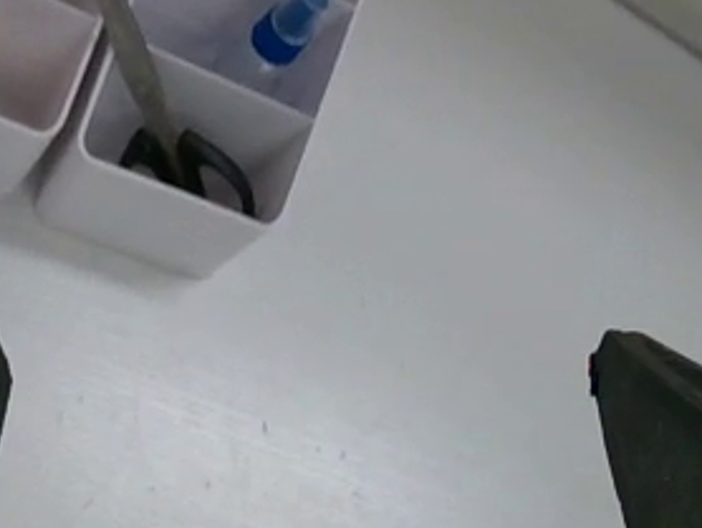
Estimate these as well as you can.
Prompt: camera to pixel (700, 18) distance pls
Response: Depth: 0.79 m.

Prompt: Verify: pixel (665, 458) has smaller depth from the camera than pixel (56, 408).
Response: Yep

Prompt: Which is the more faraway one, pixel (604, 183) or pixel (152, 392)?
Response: Probably pixel (604, 183).

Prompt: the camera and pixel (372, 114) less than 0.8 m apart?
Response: Yep

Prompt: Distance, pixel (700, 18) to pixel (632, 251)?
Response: I get 0.25 m.

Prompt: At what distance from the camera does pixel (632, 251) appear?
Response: It's roughly 0.65 m from the lens.

